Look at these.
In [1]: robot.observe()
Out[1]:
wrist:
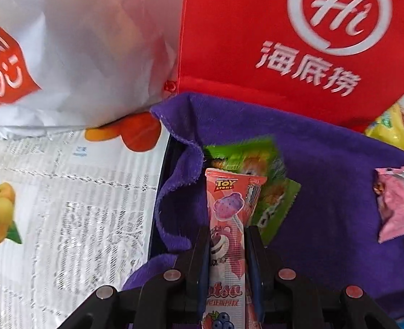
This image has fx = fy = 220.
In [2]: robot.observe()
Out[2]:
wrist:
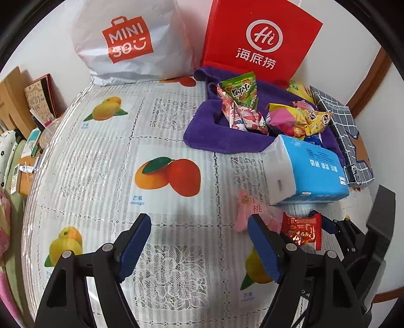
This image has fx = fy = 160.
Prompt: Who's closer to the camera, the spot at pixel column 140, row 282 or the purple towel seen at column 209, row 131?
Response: Closer: the spot at pixel column 140, row 282

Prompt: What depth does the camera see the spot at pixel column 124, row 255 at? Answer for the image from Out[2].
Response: The camera is 6.7 cm from the spot at pixel column 124, row 255.

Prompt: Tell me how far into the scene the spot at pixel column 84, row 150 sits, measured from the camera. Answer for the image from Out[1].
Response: It's 19.8 cm away.

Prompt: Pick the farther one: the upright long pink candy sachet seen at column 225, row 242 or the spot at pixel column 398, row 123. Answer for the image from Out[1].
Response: That's the spot at pixel column 398, row 123.

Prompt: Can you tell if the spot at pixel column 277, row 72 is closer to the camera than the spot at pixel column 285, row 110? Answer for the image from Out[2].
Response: No

